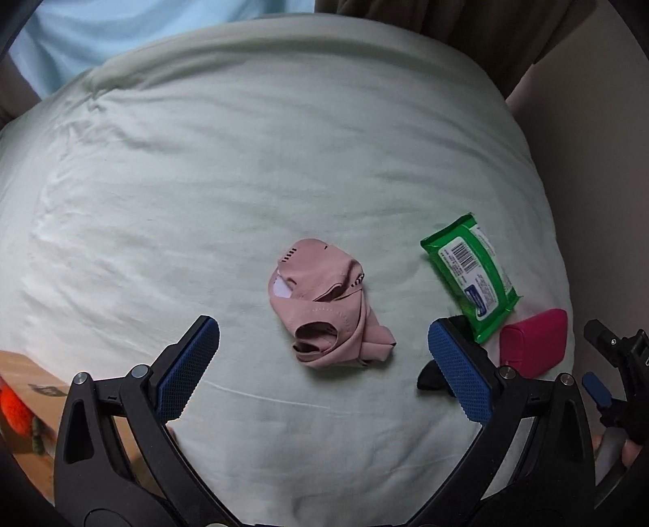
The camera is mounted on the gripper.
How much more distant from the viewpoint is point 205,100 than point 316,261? Approx. 0.063 m.
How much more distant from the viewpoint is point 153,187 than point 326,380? Approx. 0.034 m.
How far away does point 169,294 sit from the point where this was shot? Approx. 0.189 m.
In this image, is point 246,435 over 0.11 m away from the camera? Yes.
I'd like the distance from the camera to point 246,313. Approx. 0.193 m.
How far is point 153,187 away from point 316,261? Approx. 0.194 m.
